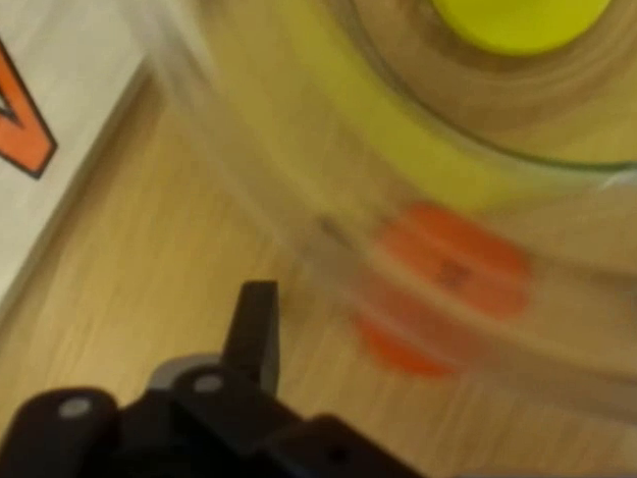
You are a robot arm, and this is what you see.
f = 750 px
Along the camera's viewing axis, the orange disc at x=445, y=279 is 16.4 centimetres out.
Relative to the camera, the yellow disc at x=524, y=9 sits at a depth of 14.0 centimetres.
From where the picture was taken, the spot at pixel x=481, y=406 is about 17.2 centimetres away.
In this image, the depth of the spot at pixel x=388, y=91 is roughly 15.5 centimetres.
